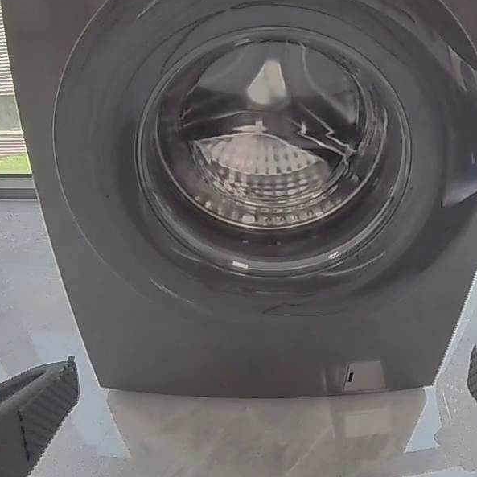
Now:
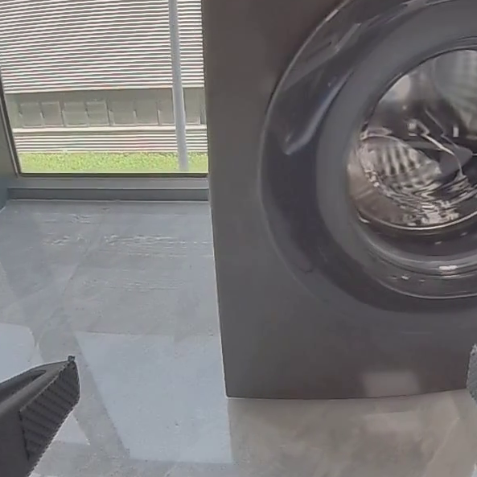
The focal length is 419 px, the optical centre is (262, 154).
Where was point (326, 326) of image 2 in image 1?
[170, 323]
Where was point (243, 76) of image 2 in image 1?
[45, 80]
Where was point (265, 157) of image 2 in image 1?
[59, 156]
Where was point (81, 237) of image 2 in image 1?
[10, 234]
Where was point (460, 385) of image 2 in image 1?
[338, 392]
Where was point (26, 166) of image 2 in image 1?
out of view
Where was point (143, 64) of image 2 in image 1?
hidden
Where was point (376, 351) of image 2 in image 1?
[229, 351]
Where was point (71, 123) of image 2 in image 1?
[8, 124]
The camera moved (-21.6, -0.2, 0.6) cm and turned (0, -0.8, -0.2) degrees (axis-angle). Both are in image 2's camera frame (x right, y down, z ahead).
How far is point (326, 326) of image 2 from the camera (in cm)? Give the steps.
In image 1: (170, 323)
Lens distortion: too large to triangulate
Depth by eye ≈ 56.8 cm
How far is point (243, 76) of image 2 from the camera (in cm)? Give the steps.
In image 1: (45, 80)
Lens distortion: too large to triangulate
Depth by eye ≈ 43.1 cm
